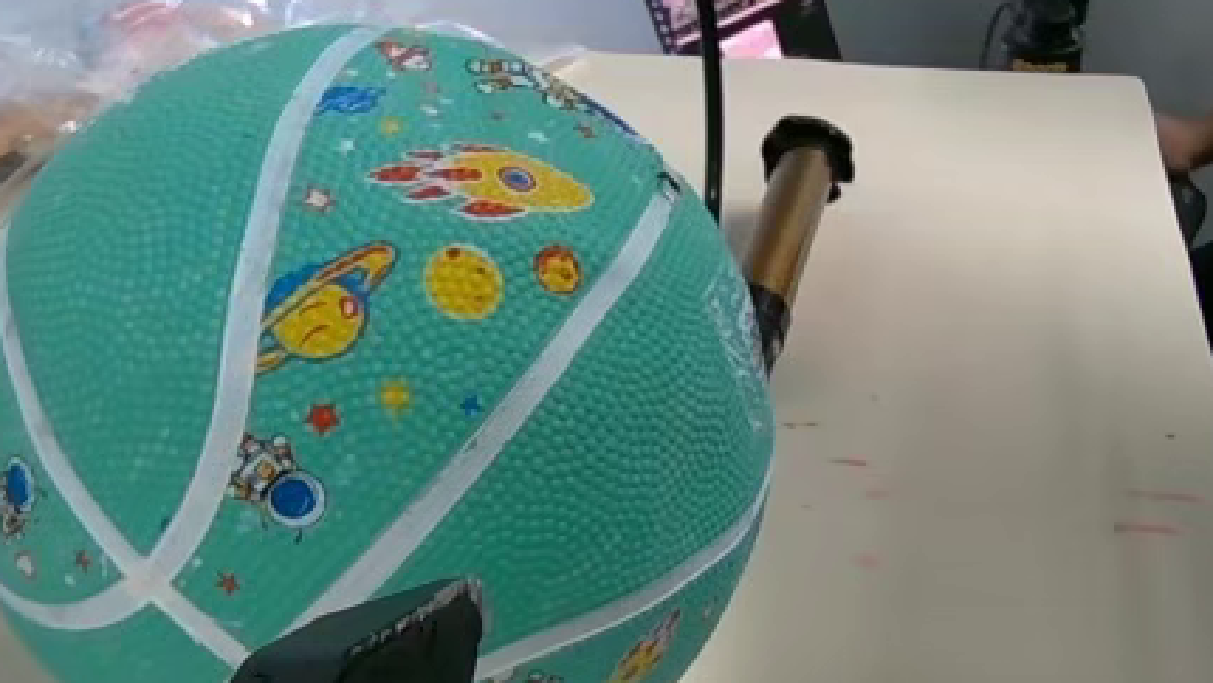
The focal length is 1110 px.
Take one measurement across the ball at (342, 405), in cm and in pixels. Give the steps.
Physical span ≈ 14.6 cm
Endpoints: (7, 221), (721, 614)
Apparent span = √((721 − 7)² + (614 − 221)²) = 815 px
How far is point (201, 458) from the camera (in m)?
0.17
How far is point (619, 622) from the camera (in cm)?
20.0
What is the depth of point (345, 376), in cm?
17.0
